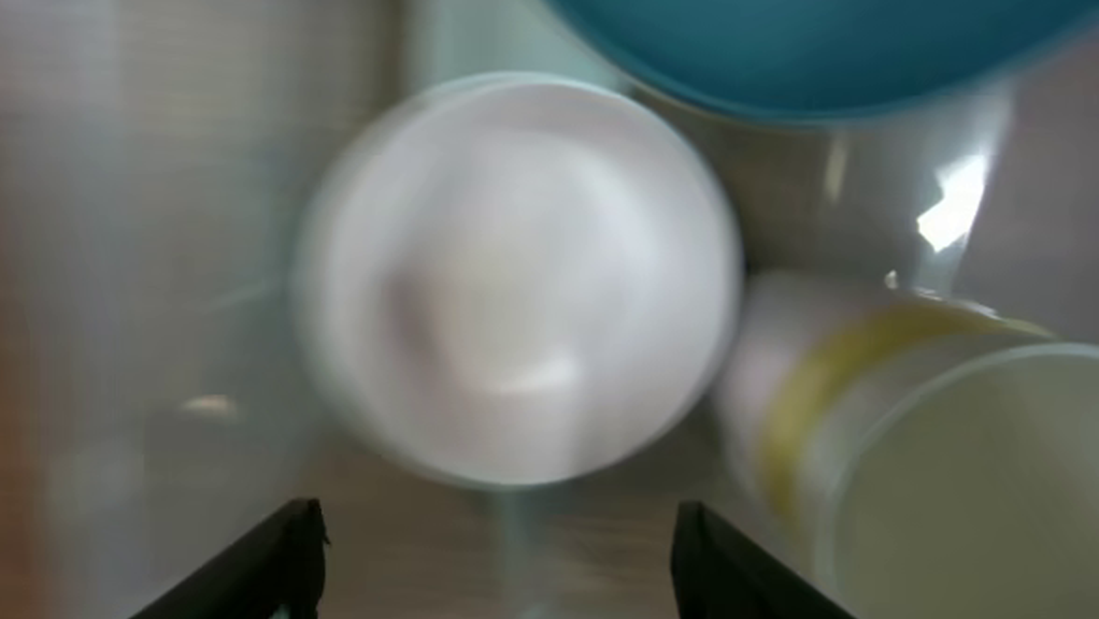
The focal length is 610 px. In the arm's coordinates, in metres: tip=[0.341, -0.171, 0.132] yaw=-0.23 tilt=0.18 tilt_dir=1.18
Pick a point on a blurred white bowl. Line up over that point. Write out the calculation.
Blurred white bowl: at (520, 277)
Spot straight below the gripper: (490, 318)
Gap right in the picture ≈ 0.010 m
Gap up in the picture ≈ 0.014 m
Picture right, in the arm's axes = (cos(yaw), sin(yaw)) = (cos(-0.23), sin(-0.23)) = (0.974, -0.228)
Picture up, in the arm's axes = (-sin(yaw), cos(yaw)) = (0.228, 0.974)
Move = gap right × picture right + gap up × picture up = 0.010 × (0.974, -0.228) + 0.014 × (0.228, 0.974) = (0.013, 0.011) m
Target = tip + move = (0.341, -0.171) + (0.013, 0.011) = (0.354, -0.160) m
Distance to move = √(0.013² + 0.011²) = 0.017 m
Lined up before the move (within 0.02 m)? 0.017 < 0.02, so yes
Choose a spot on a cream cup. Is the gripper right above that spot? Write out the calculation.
Cream cup: at (950, 464)
Spot straight below the gripper: (490, 318)
Gap right in the picture ≈ 0.090 m
Gap up in the picture ≈ -0.002 m
Picture right, in the arm's axes = (cos(yaw), sin(yaw)) = (cos(-0.23), sin(-0.23)) = (0.974, -0.228)
Picture up, in the arm's axes = (-sin(yaw), cos(yaw)) = (0.228, 0.974)
Move = gap right × picture right + gap up × picture up = 0.090 × (0.974, -0.228) + (-0.002) × (0.228, 0.974) = (0.087, -0.022) m
Target = tip + move = (0.341, -0.171) + (0.087, -0.022) = (0.428, -0.193) m
Distance to move = √(0.087² + (-0.022)²) = 0.090 m
Lined up (within 0.02 m)? 0.090 ≥ 0.02, so no
